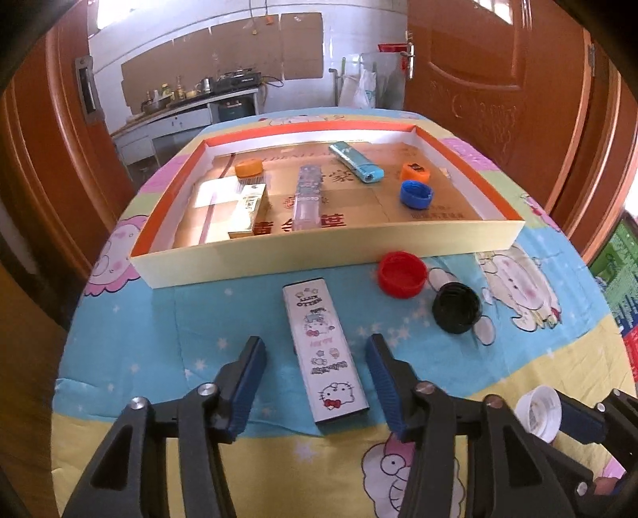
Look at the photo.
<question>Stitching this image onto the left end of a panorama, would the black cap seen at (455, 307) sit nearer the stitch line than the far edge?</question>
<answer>yes</answer>
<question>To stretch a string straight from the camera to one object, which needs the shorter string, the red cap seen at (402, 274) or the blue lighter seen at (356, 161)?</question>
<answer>the red cap</answer>
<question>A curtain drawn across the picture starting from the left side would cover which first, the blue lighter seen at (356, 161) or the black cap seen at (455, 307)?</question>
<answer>the blue lighter</answer>
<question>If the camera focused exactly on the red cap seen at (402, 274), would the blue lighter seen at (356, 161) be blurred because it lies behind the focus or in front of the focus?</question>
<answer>behind the focus</answer>
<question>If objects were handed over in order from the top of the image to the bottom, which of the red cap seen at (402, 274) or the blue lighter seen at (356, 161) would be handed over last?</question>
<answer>the red cap</answer>
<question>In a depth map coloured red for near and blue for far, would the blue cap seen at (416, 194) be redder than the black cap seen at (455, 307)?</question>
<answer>no</answer>
